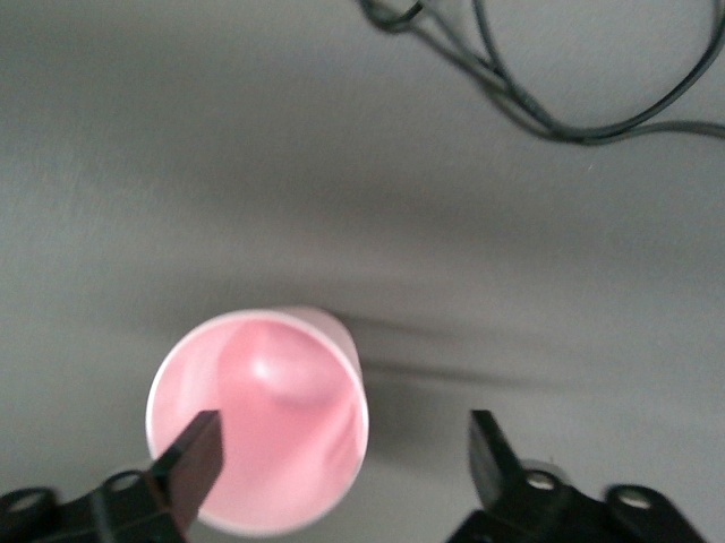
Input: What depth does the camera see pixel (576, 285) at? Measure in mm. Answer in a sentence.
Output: Measured from the camera, pixel (576, 285) is 224 mm away.
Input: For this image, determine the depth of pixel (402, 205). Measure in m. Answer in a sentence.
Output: The range from the camera to pixel (402, 205) is 0.225 m.
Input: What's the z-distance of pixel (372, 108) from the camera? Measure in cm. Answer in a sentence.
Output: The distance between the lens and pixel (372, 108) is 22.3 cm.
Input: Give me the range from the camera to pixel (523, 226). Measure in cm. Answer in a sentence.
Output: The depth of pixel (523, 226) is 22.3 cm.
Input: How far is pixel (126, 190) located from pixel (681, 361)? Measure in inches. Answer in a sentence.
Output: As the crow flies, pixel (126, 190) to pixel (681, 361) is 11.9 in.
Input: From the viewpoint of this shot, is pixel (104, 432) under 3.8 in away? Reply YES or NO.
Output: NO
